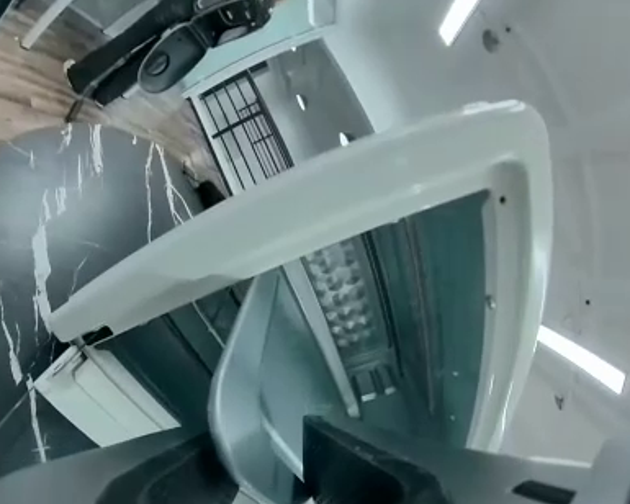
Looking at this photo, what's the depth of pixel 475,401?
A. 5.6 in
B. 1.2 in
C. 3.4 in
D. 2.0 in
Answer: A.
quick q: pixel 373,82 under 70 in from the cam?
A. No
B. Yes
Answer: A.
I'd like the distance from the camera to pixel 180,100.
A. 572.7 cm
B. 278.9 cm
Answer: B.
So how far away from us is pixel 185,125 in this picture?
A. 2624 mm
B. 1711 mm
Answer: A.
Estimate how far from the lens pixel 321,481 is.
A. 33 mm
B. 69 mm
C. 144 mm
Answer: B.
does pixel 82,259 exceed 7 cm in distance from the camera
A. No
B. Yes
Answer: B.
